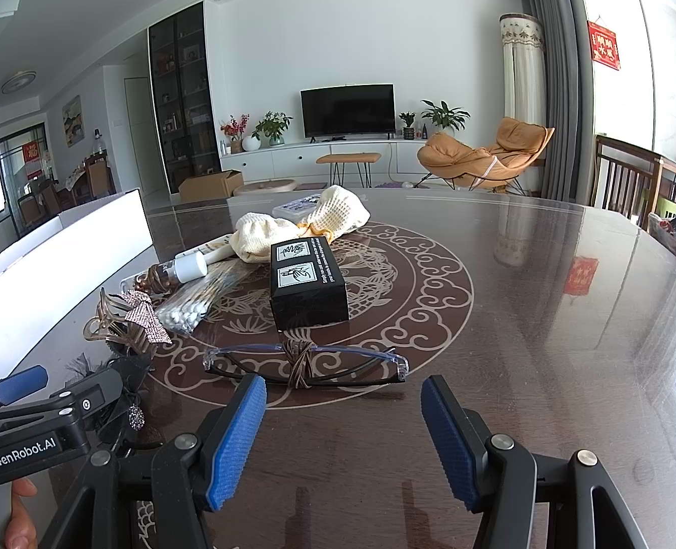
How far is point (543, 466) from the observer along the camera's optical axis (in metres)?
0.059

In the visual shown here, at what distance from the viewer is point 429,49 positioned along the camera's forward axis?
2272mm

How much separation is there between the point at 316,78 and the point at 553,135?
7.272ft

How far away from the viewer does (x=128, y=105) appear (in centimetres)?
347.6

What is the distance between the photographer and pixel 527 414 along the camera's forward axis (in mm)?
149

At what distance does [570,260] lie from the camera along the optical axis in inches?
12.24

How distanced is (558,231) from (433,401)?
17.51 inches

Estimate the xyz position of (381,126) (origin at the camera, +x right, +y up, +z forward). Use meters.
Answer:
(0.408, 1.417, 2.702)

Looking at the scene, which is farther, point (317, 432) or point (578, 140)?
point (578, 140)

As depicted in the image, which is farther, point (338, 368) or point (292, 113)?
point (292, 113)

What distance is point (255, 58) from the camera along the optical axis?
2571mm

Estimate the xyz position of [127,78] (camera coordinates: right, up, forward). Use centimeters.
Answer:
(-326.0, 315.9, 326.3)

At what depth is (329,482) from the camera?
13.1cm

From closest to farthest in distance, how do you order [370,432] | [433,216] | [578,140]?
[370,432], [433,216], [578,140]

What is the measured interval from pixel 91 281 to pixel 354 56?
119.07 inches

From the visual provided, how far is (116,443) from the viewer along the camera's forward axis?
13.1 centimetres

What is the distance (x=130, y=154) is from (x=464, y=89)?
14.932 ft
